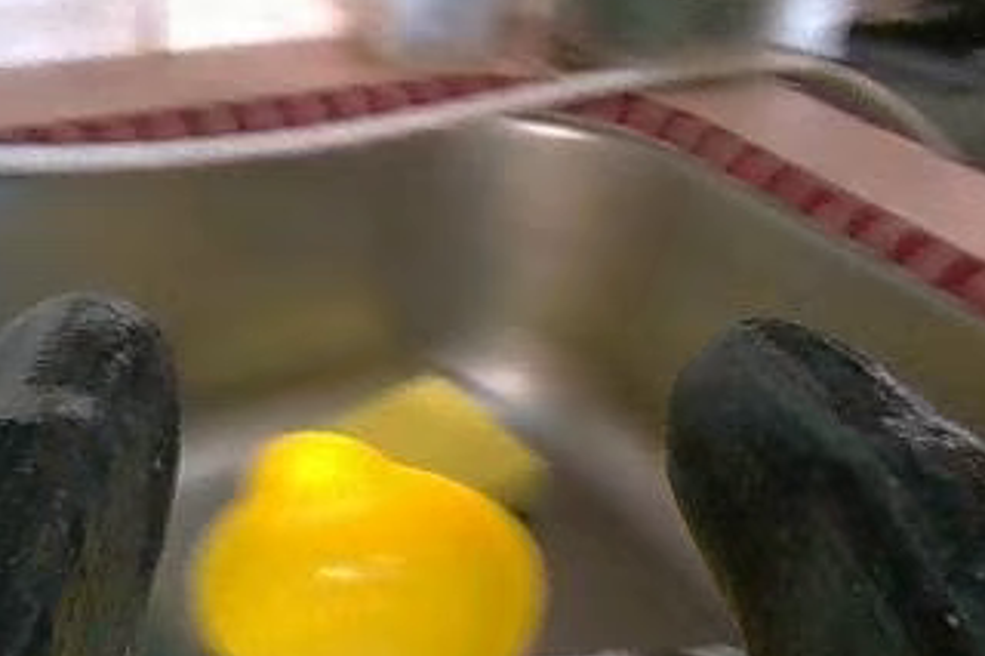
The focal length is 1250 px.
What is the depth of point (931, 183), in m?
0.447
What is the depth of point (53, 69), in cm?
48.6
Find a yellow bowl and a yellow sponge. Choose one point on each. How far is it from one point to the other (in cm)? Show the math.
Yellow bowl: at (370, 599), depth ≈ 38.8 cm
Yellow sponge: at (426, 423), depth ≈ 51.0 cm
Offset in the image plane ≈ 4.7 cm
Depth offset = 51.0 − 38.8 = 12.2 cm
Distance = √(offset in the image plane² + depth offset²) = √(4.7² + 12.2²) = 13.1 cm
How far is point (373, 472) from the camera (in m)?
0.427
